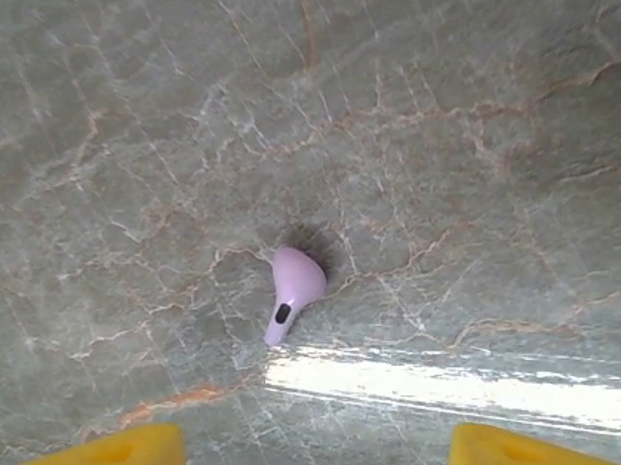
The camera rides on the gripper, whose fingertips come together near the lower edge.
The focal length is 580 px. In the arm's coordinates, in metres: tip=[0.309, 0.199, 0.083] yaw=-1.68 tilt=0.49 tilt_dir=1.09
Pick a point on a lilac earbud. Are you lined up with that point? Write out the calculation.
Lilac earbud: pixel (300, 280)
Where the gripper would land: (431, 301)
Error right in the image ≈ -0.033 m
Error up in the image ≈ 0.004 m
Image right, in the arm's axes = (cos(yaw), sin(yaw)) = (cos(-1.68), sin(-1.68)) = (-0.109, -0.994)
Image up, in the arm's axes = (-sin(yaw), cos(yaw)) = (0.994, -0.109)
Move = error right * image right + error up * image up = -0.033 * (-0.109, -0.994) + 0.004 * (0.994, -0.109) = (0.008, 0.032) m
Target = tip + move = (0.309, 0.199) + (0.008, 0.032) = (0.317, 0.231) m
Length of the move = sqrt(0.008^2 + 0.032^2) = 0.033 m
Lined up (within 0.02 m)? 0.033 >= 0.02, so no
